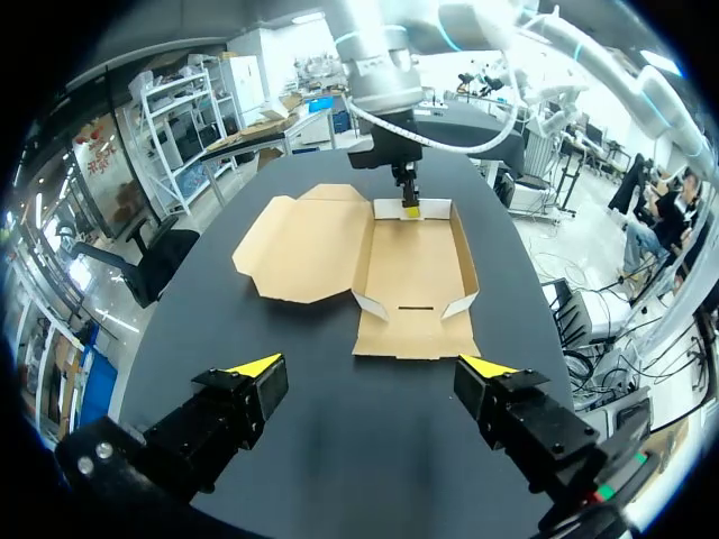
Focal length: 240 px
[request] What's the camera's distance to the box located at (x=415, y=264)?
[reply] 350 mm.
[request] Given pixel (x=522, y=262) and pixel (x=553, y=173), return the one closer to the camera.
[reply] Closer: pixel (x=522, y=262)
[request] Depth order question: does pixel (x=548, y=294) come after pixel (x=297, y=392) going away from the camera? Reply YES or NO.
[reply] YES
